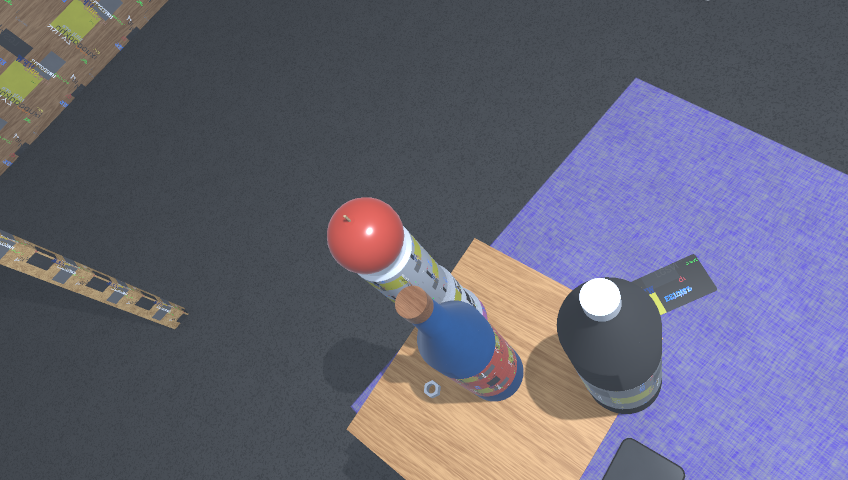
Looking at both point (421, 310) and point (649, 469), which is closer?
point (421, 310)

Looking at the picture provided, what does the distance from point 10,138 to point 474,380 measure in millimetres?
2651

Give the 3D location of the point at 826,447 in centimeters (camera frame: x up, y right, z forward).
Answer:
(-21.7, 42.2, 61.8)

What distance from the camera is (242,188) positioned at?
200.9 centimetres

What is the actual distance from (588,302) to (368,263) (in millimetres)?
196

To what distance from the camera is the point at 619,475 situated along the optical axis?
0.667m

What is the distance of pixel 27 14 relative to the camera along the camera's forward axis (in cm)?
229.8

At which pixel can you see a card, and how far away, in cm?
(677, 284), 73.4 cm

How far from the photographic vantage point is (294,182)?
1938mm

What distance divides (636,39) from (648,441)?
1349 mm

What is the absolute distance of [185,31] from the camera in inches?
98.06

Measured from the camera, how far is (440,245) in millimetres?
1653

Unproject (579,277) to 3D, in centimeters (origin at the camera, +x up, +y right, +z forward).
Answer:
(-5.0, 20.6, 78.2)

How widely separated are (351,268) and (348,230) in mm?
37

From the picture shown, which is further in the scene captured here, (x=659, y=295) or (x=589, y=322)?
(x=659, y=295)

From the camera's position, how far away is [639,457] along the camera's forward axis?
2.189 feet

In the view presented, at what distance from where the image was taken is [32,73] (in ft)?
7.934

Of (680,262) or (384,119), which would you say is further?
(384,119)
